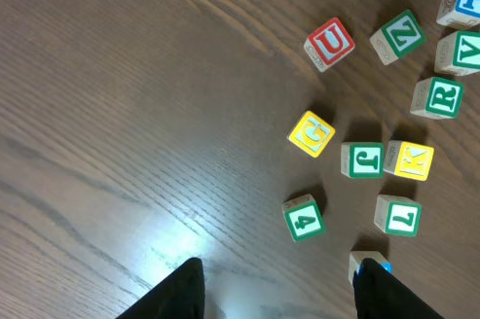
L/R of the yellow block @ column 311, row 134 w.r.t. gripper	right
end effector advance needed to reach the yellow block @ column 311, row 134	7.1 in
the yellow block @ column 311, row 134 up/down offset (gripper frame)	0.9 in down
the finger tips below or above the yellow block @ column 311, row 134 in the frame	below
